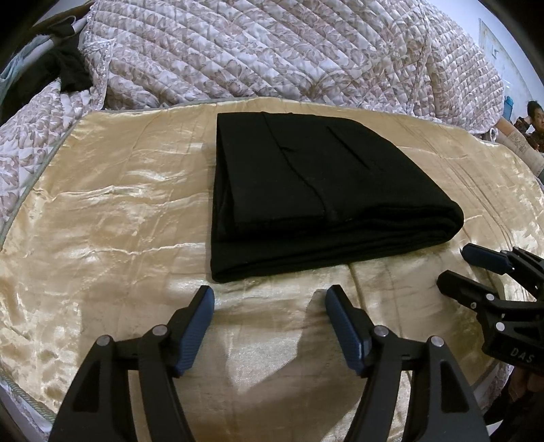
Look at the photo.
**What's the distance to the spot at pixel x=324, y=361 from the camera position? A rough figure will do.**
approximately 0.09 m

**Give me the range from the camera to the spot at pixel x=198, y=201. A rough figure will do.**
approximately 0.17 m

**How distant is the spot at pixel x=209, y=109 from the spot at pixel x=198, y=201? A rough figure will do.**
approximately 0.24 m

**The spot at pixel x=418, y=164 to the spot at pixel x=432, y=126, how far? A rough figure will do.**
approximately 0.27 m

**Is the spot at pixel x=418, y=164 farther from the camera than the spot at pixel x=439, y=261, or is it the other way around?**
the spot at pixel x=418, y=164

